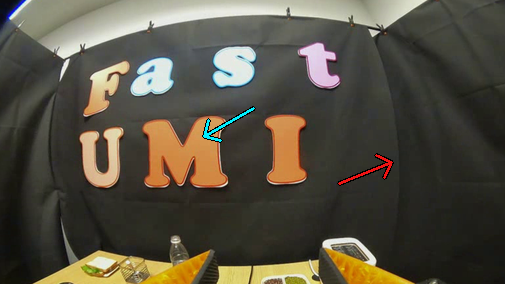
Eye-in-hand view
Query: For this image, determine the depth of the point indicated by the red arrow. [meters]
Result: That's 0.813 metres.
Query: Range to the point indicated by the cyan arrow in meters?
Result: Looks like 0.833 metres.
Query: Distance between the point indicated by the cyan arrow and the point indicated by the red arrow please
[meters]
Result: It's about 0.842 metres.
